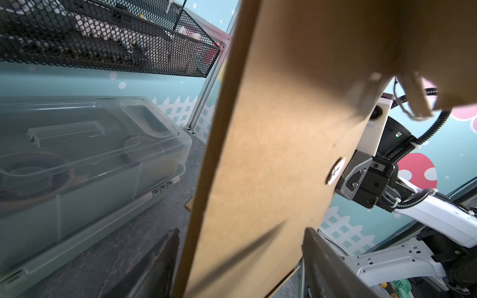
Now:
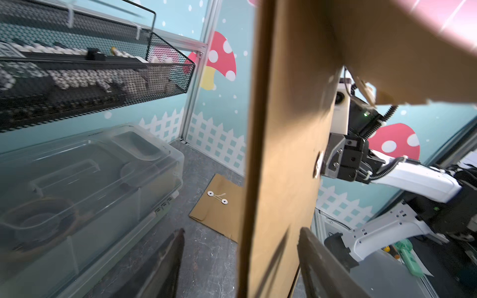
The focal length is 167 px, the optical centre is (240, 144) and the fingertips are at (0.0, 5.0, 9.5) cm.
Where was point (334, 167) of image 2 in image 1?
[352, 187]
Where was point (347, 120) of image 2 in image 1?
[379, 138]
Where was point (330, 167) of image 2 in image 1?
[347, 185]
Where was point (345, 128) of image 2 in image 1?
[375, 147]
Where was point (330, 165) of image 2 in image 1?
[348, 183]
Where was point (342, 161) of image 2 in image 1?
[363, 184]
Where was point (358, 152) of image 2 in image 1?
[383, 177]
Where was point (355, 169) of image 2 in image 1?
[376, 196]
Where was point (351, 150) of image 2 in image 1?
[376, 174]
